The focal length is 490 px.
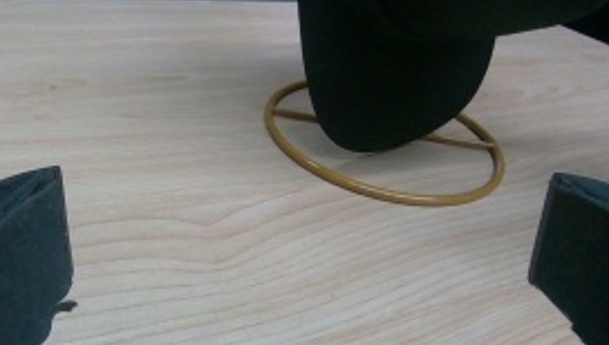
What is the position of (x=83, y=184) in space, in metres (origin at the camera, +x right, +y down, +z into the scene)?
(-0.112, 0.006, 0.236)

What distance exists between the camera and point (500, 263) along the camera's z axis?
247mm

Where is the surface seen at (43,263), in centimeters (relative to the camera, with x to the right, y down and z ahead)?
(-4.5, 1.6, 7.9)

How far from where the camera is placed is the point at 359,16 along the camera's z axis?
0.823 ft

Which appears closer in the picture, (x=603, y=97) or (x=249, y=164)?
(x=249, y=164)

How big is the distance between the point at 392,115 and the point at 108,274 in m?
0.180

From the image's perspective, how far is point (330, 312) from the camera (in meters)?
0.200

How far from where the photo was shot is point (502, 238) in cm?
26.5

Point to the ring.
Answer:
(386, 198)

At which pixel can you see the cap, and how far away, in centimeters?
(408, 28), 24.5 centimeters

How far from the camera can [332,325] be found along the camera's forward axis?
0.195 meters

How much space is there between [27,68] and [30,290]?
308mm

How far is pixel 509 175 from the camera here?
1.062 feet

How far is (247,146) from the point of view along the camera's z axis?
294mm

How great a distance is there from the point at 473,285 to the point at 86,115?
236mm

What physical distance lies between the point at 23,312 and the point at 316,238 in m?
0.171

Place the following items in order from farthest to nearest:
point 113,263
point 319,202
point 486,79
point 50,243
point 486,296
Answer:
point 486,79 > point 319,202 > point 486,296 > point 113,263 > point 50,243

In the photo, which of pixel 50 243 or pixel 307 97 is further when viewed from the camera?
pixel 307 97

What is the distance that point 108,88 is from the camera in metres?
0.323
